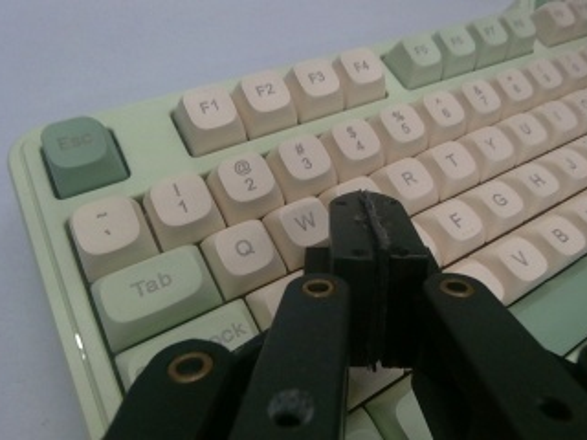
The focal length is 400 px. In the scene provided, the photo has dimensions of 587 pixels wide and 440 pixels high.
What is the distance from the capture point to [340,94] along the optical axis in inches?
5.33

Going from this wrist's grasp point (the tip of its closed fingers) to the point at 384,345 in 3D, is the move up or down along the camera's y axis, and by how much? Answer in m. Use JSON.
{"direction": "down", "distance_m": 0.023}

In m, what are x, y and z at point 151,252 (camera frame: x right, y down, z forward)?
(-0.036, 0.008, 0.104)

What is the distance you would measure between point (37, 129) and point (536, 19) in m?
0.209

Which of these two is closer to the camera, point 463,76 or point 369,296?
point 369,296

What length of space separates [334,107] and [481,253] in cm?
6.8

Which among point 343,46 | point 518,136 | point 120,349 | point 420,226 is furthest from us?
point 343,46

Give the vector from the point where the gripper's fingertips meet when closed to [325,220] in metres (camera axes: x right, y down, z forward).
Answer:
(-0.009, -0.002, 0.001)

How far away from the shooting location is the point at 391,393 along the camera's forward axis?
9.1 centimetres

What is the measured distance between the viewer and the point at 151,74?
185mm

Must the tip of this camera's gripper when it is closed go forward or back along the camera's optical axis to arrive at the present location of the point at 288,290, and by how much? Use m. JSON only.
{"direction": "back", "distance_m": 0.039}

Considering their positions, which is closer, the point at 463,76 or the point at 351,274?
the point at 351,274

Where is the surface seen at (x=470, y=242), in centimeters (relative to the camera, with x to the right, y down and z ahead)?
(5.3, 0.7, 11.5)

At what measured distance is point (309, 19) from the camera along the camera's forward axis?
8.69 inches

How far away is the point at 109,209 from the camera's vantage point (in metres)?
0.103

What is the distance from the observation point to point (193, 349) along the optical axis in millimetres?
62

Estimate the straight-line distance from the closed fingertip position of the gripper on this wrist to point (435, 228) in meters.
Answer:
0.025

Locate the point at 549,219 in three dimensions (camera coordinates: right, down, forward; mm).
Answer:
(82, 0, 122)

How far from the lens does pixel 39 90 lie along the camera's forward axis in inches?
6.80

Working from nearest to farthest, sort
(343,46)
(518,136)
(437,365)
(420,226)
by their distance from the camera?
(437,365)
(420,226)
(518,136)
(343,46)

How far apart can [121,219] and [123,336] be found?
0.029 m

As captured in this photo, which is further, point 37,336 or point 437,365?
point 37,336

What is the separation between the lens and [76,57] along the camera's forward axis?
186 millimetres

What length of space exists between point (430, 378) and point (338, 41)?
19.0cm

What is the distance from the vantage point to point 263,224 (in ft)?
0.362

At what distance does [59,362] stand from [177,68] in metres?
0.132

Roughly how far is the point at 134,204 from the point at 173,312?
0.102ft
